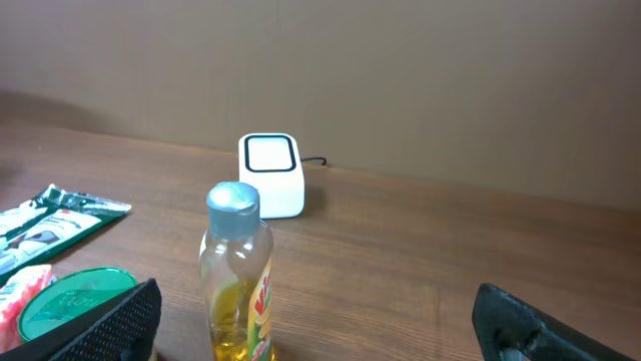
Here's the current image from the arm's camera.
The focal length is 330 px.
Relative to the gripper, is the green-lidded round jar at [90, 286] on the left? Yes or no? yes
For the bottle at [236, 246], what's the left/right correction for the gripper? Use a full sentence. The lateral offset of the bottle at [236, 246] from the gripper fingertips is 4.9 cm left.
Along the gripper's pointing direction, how far is the fingertip plane from the bottle at [236, 246]? Use a full sentence. Along the tool axis, the bottle at [236, 246] sits beyond the tool tip by 9.0 cm.
Looking at this photo, what's the depth of the green-lidded round jar at [90, 286]? Use a full sentence. The camera is separated from the green-lidded round jar at [90, 286] by 22.4 cm.
